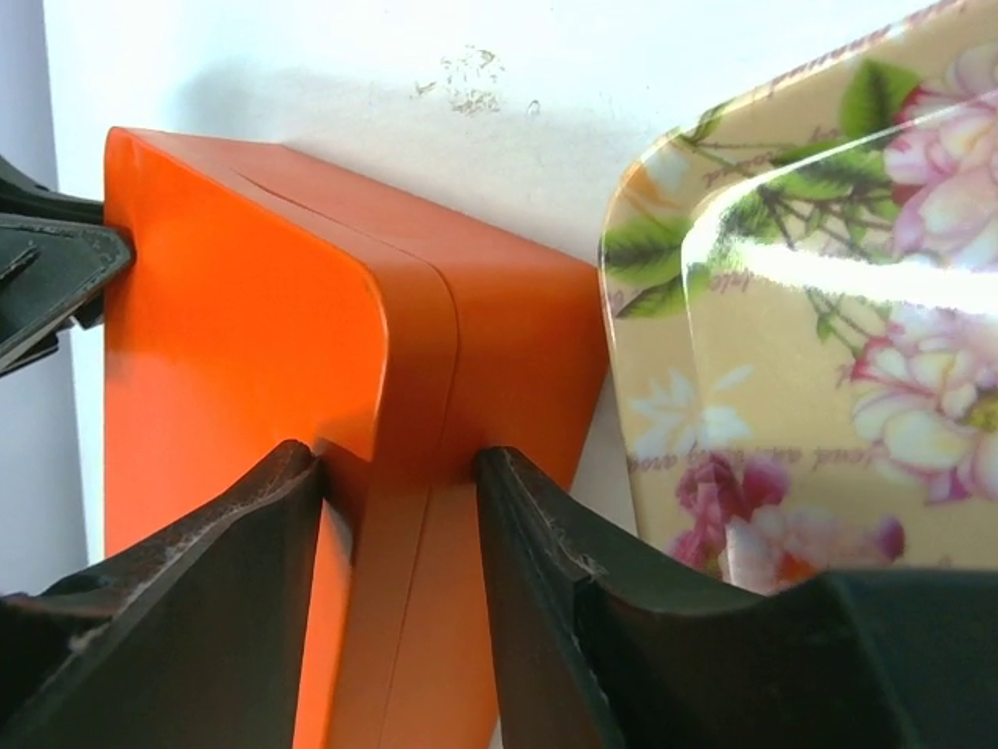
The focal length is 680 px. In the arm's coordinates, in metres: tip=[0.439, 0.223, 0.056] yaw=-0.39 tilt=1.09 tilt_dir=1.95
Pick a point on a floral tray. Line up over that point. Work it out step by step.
Floral tray: at (842, 237)
Going straight down, the gripper lands at: (545, 423)
Offset right in the picture ≈ 0.066 m
Offset up in the picture ≈ 0.047 m
Picture right, in the arm's axes = (cos(yaw), sin(yaw)) = (cos(-0.39), sin(-0.39)) = (0.925, -0.380)
Picture up, in the arm's axes = (-sin(yaw), cos(yaw)) = (0.380, 0.925)
Move = offset right × picture right + offset up × picture up = 0.066 × (0.925, -0.380) + 0.047 × (0.380, 0.925) = (0.079, 0.018) m
Target = tip + move = (0.439, 0.223) + (0.079, 0.018) = (0.518, 0.241) m
Length of the move = √(0.079² + 0.018²) = 0.081 m
Lined up before the move (within 0.02 m)? 0.081 ≥ 0.02, so no
